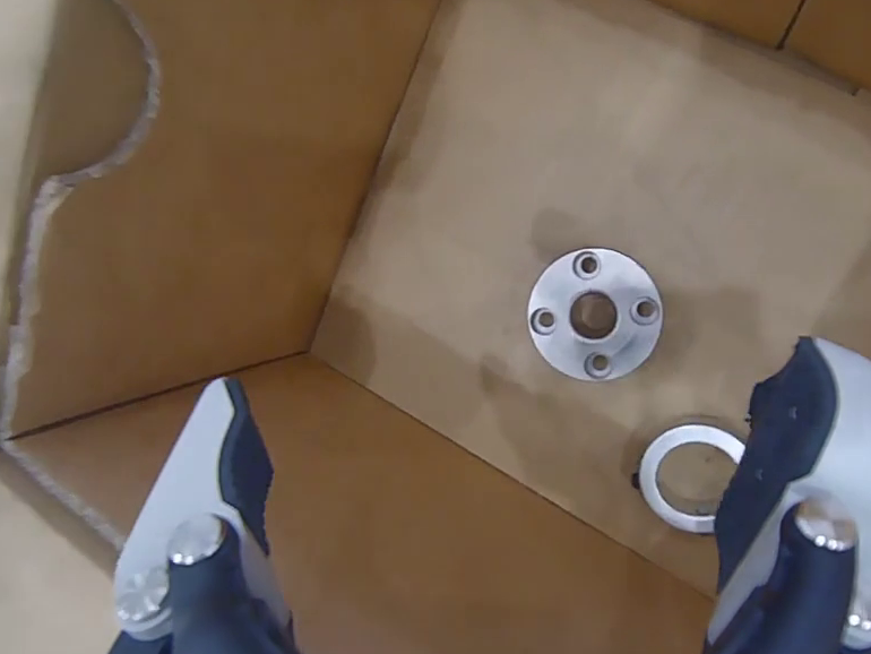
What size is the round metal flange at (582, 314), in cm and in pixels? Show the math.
Real span: about 5.7 cm
Edges: (527, 314), (662, 314)
Span in the image = 662 - 527 = 135 px
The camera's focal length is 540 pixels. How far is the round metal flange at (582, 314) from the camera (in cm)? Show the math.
Distance = focal length * real span / span in the image = 540 * 5.7 / 135 = 22.8 cm
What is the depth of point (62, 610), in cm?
14.9
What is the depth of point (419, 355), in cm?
27.8
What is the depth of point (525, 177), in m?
0.244
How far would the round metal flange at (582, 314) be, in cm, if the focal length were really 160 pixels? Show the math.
Distance = focal length * real span / span in the image = 160 * 5.7 / 135 = 6.8 cm
